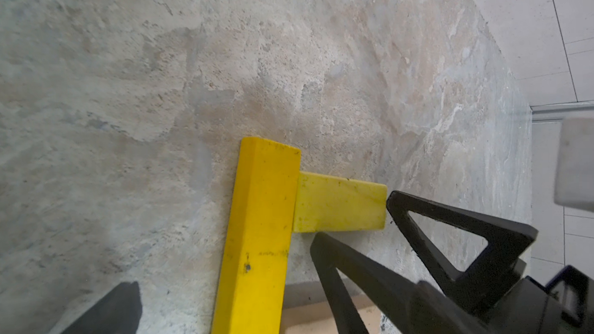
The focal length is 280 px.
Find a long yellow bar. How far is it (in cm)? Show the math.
Location: (264, 197)
Opposite edges: (224, 249), (287, 258)
Span in pixels = sqrt((287 - 224)**2 + (258 - 249)**2) = 64 px
Physical span ~ 3.0 cm
Distance from the camera = focal length * physical span / span in pixels = 280 * 3.0 / 64 = 13.1 cm
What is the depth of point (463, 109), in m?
0.34
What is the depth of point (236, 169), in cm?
13.5
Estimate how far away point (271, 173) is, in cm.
13.0
